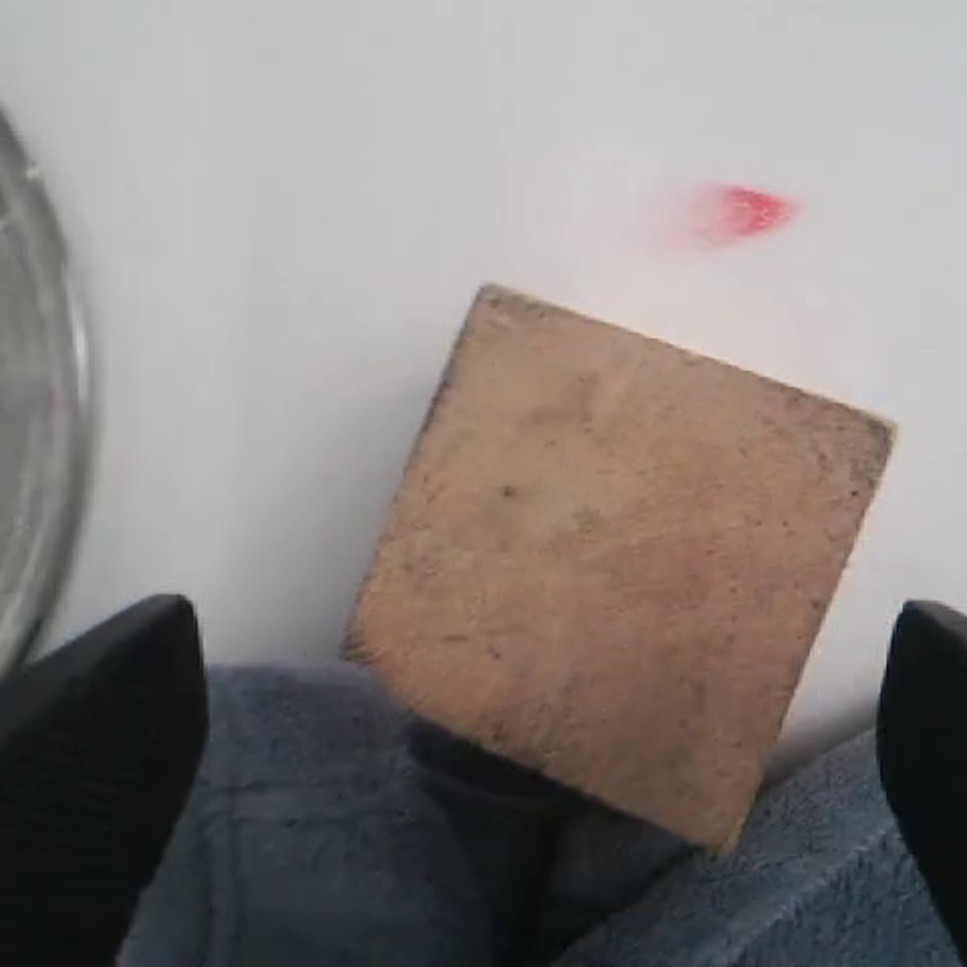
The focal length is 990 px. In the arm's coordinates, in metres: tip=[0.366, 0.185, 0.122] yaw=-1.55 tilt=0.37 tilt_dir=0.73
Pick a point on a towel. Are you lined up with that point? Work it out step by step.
Towel: at (345, 835)
Spot straight below the gripper: (605, 625)
Offset right in the picture ≈ -0.042 m
Offset up in the picture ≈ -0.037 m
Picture right, in the arm's axes = (cos(yaw), sin(yaw)) = (cos(-1.55), sin(-1.55)) = (0.021, -1.000)
Picture up, in the arm's axes = (-sin(yaw), cos(yaw)) = (1.000, 0.021)
Move = offset right × picture right + offset up × picture up = -0.042 × (0.021, -1.000) + (-0.037) × (1.000, 0.021) = (-0.038, 0.041) m
Goal = tip + move = (0.366, 0.185) + (-0.038, 0.041) = (0.328, 0.226) m
Length of the move = √((-0.038)² + 0.041²) = 0.056 m
Lined up (within 0.02 m)? 0.056 ≥ 0.02, so no
